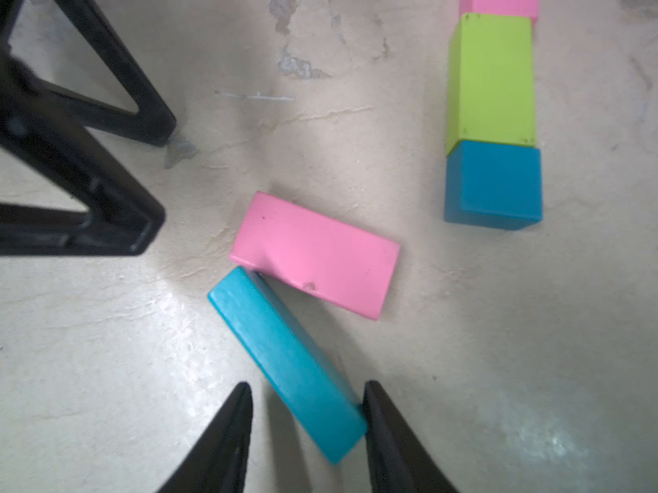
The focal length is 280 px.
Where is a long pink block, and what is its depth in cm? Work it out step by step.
Location: (335, 261)
Edges: (242, 225), (389, 283)
Size in pixels = sqrt((389 - 242)^2 + (283 - 225)^2) = 158 px
Real size: about 6.0 cm
Depth = focal length * real size / size in pixels = 280 * 6.0 / 158 = 10.6 cm
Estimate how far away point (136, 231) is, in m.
0.070
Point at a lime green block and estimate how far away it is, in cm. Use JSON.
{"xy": [491, 58], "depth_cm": 11.9}
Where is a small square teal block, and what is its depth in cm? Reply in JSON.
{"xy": [494, 173], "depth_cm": 10.8}
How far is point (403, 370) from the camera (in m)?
0.109
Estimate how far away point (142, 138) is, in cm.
12.9
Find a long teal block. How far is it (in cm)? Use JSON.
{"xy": [318, 396], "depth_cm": 8.6}
